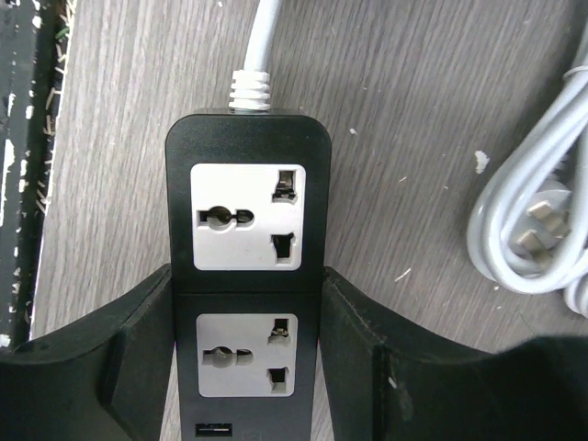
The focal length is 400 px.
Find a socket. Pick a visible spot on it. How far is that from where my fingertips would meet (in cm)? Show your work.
Where the fingertips would meet: at (245, 273), depth ≈ 14.9 cm
Socket: at (246, 342), depth ≈ 13.4 cm
Ahead = object depth − fingertip depth = 13.4 − 14.9 = -1.5 cm
Right of the fingertips ≈ 0.1 cm
Down from the fingertips ≈ 2.1 cm
Straight-line distance = √(ahead² + right² + down²) = √((-1.5)² + 0.1² + 2.1²) = 2.6 cm
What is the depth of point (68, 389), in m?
0.06
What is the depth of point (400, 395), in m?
0.06
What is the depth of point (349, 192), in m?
0.19
